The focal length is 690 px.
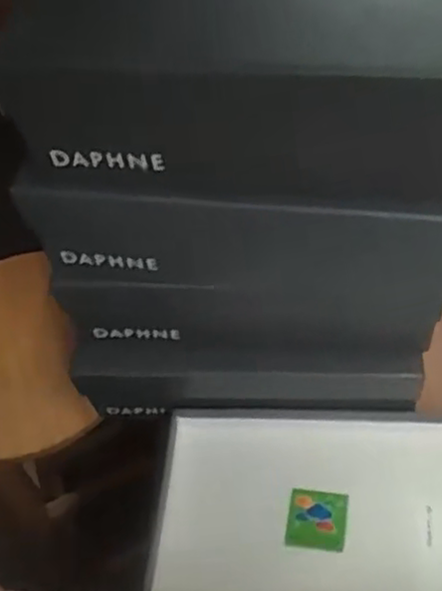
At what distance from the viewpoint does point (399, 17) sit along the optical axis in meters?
0.392

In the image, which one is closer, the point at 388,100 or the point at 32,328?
the point at 388,100

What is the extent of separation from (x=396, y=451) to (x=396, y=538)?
0.072 m

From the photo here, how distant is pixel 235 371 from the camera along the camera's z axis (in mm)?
589

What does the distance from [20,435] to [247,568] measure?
1.075ft

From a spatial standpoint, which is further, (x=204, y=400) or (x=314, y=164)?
(x=204, y=400)

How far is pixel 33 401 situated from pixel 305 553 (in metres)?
0.380

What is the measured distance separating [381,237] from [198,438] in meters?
0.290

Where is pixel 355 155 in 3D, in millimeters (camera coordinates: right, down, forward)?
(77, -80, 389)

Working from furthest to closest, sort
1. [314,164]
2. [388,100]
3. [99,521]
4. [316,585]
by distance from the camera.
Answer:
[99,521]
[316,585]
[314,164]
[388,100]

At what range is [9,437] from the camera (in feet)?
2.604

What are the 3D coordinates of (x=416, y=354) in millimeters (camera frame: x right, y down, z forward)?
(160, 48, 560)

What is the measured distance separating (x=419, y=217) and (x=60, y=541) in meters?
0.782

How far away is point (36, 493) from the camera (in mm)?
1009

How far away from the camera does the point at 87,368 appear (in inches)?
23.69

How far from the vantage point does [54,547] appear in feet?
3.287

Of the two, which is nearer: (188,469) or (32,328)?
(188,469)

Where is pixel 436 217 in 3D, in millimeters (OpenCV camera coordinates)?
(131, -47, 410)

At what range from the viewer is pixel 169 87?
0.373m

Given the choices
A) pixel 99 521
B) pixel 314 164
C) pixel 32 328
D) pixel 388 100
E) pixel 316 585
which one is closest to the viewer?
pixel 388 100

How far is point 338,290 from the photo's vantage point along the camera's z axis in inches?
19.69

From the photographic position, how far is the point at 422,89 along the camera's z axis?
0.340 m

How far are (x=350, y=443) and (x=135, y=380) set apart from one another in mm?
199
